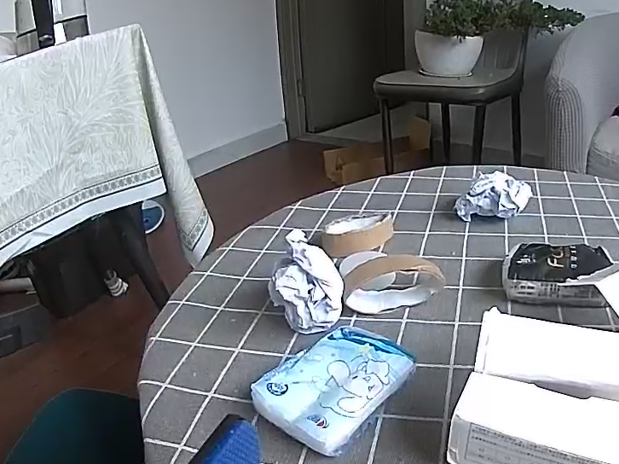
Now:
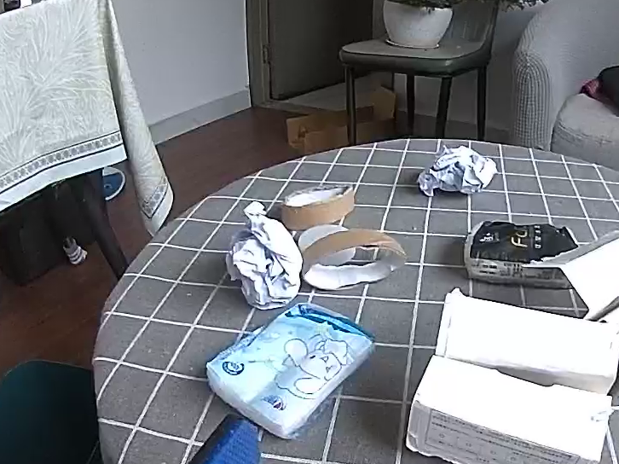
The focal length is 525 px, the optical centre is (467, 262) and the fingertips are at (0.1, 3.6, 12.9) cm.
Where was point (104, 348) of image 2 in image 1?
[149, 372]
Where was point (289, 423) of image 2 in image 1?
[332, 441]
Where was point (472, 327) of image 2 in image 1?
[509, 343]
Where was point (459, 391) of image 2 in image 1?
[495, 405]
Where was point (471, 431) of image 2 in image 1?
[510, 444]
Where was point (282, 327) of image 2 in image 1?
[325, 349]
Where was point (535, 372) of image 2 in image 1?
[571, 385]
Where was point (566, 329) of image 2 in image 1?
[601, 343]
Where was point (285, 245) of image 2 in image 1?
[326, 270]
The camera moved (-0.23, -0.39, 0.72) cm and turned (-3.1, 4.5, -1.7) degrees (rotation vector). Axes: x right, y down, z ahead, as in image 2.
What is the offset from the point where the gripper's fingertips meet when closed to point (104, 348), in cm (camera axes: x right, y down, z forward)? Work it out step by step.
Same point in image 1: (149, 372)
Lens distortion: too large to triangulate
Depth by eye: about 24.7 cm
Right of the camera: about -21.0 cm
Down from the camera: about 5.0 cm
Offset = (right, down, depth) - fingertips = (-21.0, 5.0, 24.7) - (0.1, 3.6, 12.9) = (-21.1, 1.4, 11.8) cm
Between the fingers? no
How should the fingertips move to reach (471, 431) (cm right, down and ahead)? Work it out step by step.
Same point in image 1: (510, 444)
Lens distortion: too large to triangulate
Depth by eye: about 19.4 cm
Right of the camera: about 0.2 cm
Down from the camera: about 6.5 cm
Offset = (right, down, depth) - fingertips = (0.2, 6.5, 19.4) - (0.1, 3.6, 12.9) = (0.1, 2.9, 6.5) cm
Between the fingers? no
